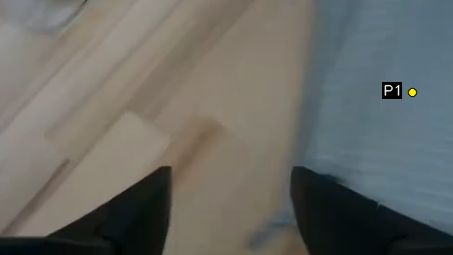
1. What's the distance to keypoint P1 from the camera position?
Depth: 18 centimetres.
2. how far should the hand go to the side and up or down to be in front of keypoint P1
It needs 11 centimetres to the right and 2 centimetres up.
